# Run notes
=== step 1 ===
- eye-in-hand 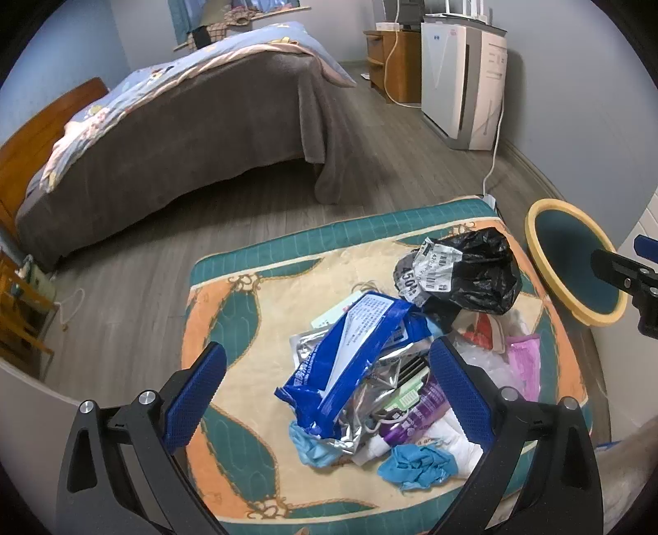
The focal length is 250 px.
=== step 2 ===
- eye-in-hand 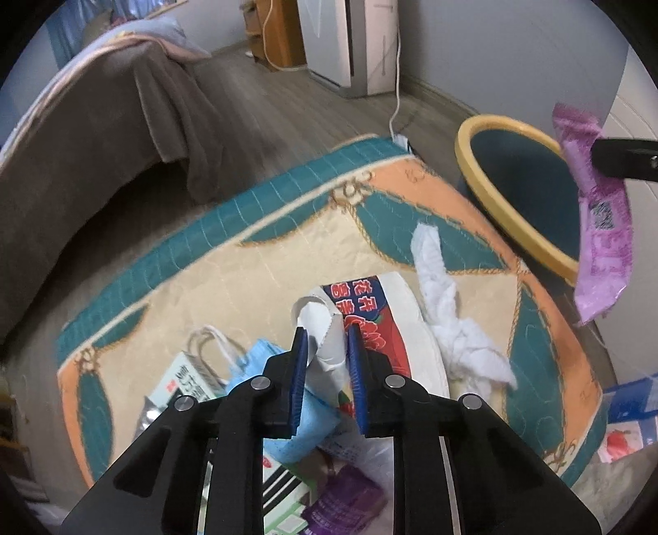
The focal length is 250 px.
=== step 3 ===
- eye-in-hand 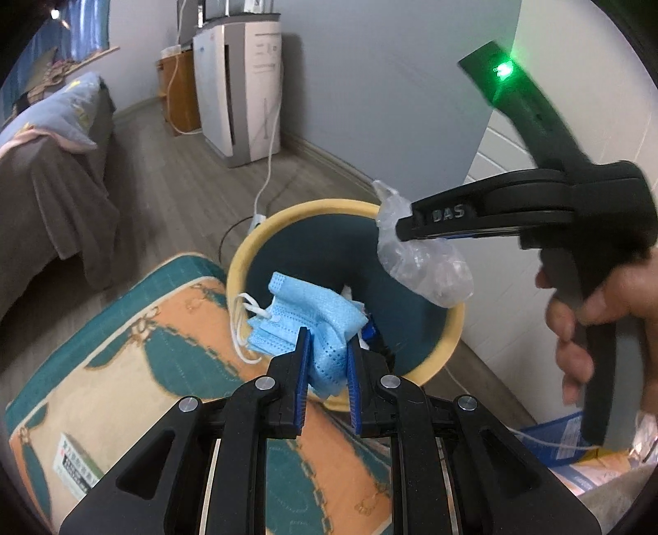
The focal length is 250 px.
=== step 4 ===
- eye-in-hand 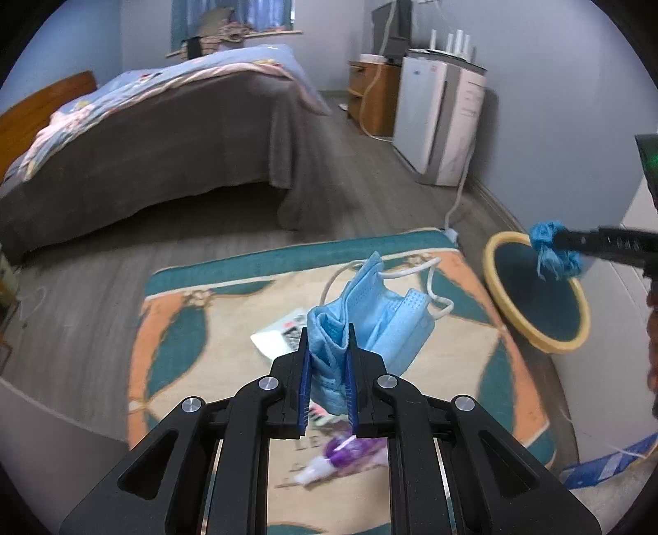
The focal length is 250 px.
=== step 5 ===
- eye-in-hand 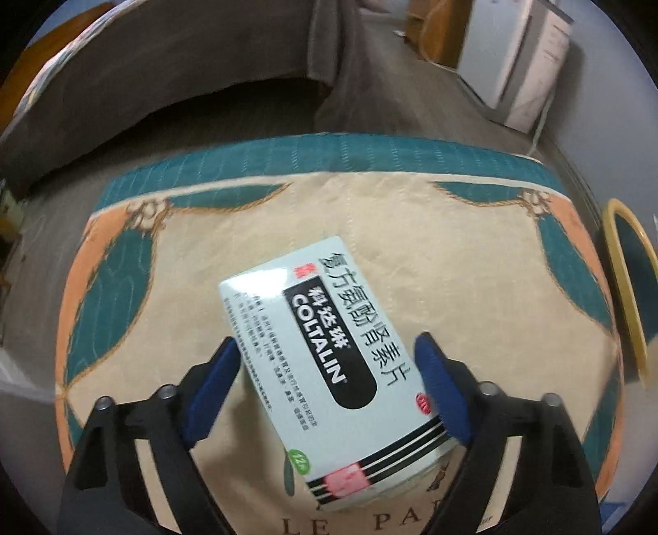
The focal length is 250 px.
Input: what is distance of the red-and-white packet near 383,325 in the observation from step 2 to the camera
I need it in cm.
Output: 13.5
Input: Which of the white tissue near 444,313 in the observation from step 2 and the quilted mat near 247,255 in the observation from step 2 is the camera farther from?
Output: quilted mat
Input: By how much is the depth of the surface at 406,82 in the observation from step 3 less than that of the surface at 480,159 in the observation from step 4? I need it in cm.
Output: 44.9
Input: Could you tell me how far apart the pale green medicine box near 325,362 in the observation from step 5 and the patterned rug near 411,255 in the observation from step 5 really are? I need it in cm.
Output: 8.3
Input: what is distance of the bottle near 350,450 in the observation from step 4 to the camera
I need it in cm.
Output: 18.5
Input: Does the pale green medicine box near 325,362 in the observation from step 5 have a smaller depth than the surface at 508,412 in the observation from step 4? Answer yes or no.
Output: Yes
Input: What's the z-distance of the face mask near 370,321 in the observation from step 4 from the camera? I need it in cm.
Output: 12.5
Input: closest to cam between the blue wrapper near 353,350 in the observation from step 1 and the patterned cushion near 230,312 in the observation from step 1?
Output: blue wrapper
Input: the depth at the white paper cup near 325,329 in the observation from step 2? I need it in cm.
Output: 11.7
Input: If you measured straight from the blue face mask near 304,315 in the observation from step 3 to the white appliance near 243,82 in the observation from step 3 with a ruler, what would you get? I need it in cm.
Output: 86.6
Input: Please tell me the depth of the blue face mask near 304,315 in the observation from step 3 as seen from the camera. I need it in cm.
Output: 12.8
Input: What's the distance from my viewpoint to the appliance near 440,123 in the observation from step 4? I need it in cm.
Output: 80.9
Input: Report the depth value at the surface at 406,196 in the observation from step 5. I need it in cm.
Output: 16.2
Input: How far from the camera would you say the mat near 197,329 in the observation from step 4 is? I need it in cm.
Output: 28.6
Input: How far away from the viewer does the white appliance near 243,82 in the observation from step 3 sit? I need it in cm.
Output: 63.1
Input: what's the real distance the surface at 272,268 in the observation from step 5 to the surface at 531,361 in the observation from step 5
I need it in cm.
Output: 16.9
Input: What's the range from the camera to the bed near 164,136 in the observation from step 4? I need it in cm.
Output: 53.8
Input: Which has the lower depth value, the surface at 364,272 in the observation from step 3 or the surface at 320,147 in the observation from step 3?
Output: surface at 364,272 in the observation from step 3
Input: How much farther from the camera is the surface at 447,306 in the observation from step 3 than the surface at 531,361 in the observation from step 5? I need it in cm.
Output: 5.9
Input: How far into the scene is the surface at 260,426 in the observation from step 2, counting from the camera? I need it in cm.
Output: 6.2
